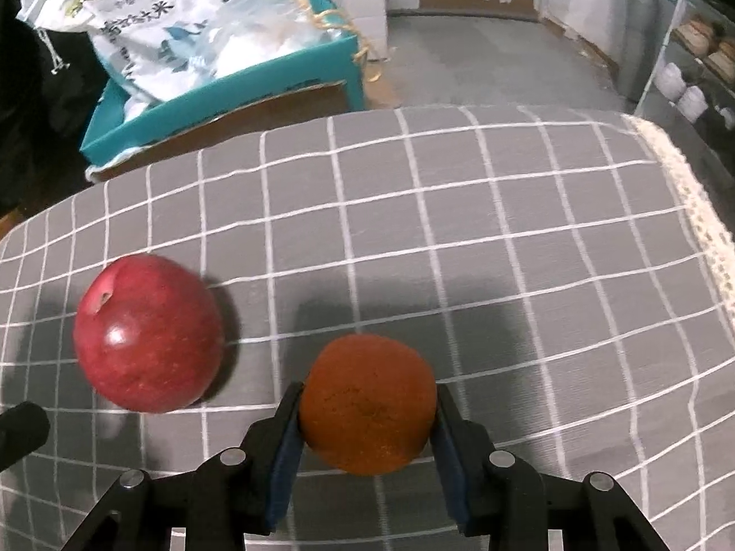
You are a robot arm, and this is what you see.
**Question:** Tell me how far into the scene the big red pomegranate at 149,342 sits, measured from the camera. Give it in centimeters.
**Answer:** 10.7 cm

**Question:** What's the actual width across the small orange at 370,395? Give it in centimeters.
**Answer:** 3.8 cm

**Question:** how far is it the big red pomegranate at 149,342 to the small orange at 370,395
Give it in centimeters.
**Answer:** 8.2 cm

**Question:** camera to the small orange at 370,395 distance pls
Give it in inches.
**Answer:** 3.6 in

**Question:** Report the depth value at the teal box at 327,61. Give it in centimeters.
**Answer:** 30.0 cm

